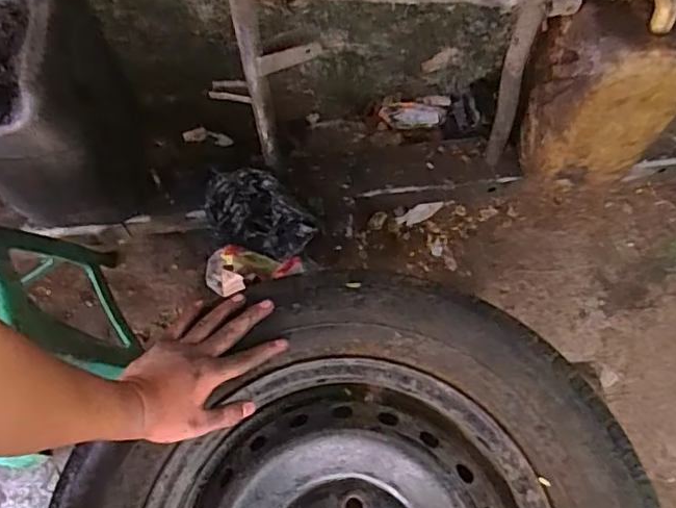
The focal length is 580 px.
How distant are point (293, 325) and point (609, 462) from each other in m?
0.317

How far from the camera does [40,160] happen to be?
93.4 cm

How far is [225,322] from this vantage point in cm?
57.1

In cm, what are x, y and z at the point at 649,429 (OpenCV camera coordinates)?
(62.1, 34.9, 116.2)

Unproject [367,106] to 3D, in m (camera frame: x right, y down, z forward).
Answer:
(0.067, -0.334, 1.323)

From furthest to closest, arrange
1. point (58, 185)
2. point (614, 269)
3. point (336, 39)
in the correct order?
point (614, 269) > point (336, 39) > point (58, 185)

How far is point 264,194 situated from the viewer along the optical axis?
1.120 m

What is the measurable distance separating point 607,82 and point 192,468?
2.465ft

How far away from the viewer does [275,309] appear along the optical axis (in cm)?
59.3

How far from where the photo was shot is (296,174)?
3.930 feet

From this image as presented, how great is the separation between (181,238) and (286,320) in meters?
0.734

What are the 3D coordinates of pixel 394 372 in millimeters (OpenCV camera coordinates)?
(56, 118, 581)

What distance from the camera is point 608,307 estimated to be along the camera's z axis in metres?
1.215

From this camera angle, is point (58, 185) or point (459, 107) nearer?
point (58, 185)

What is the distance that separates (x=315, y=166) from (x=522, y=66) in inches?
17.13

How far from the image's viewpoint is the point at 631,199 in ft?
4.147

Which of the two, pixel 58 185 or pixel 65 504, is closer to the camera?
pixel 65 504

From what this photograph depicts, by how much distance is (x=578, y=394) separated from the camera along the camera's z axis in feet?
1.785

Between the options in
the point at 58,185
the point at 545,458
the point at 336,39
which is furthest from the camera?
the point at 336,39

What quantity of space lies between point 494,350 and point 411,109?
2.765 ft

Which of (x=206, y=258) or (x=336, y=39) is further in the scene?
(x=206, y=258)

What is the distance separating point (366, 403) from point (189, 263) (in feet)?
2.594

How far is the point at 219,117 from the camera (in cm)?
128.0
